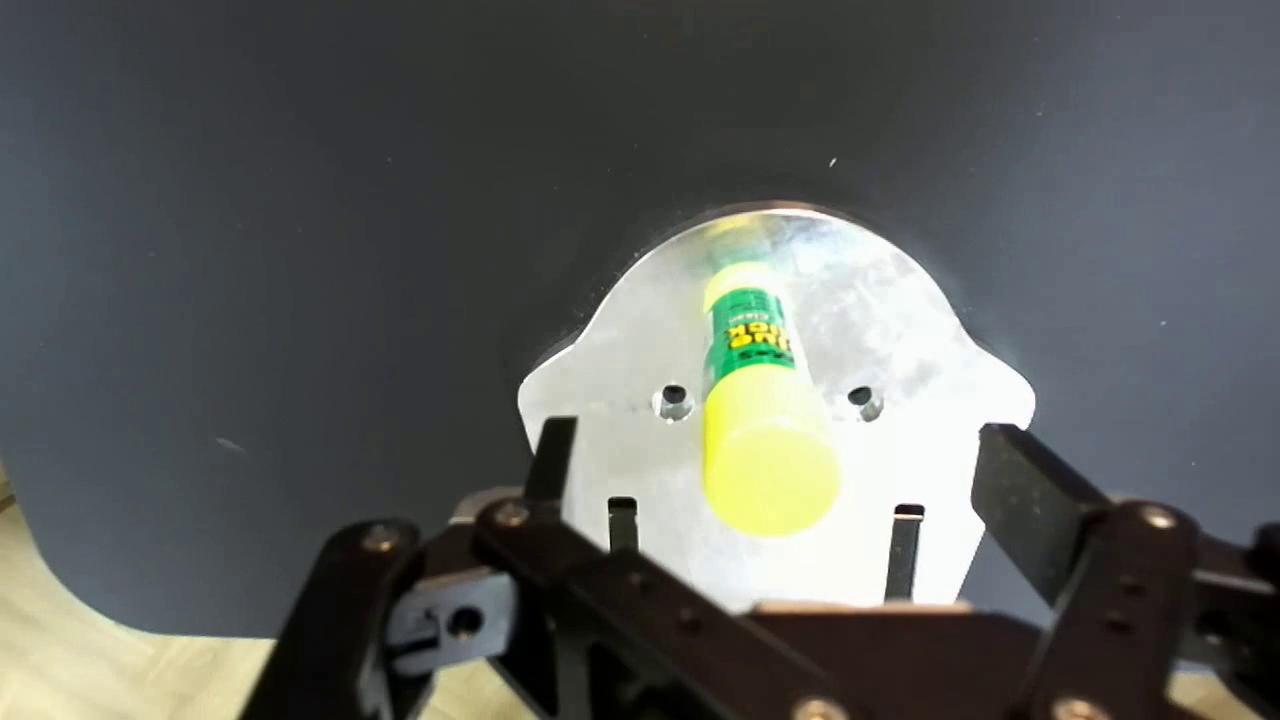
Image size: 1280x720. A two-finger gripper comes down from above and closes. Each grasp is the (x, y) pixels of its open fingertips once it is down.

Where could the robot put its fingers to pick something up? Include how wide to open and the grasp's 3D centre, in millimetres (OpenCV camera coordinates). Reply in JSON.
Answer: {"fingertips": [[660, 426], [867, 399]], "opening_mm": 52, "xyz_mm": [30, 13, 184]}

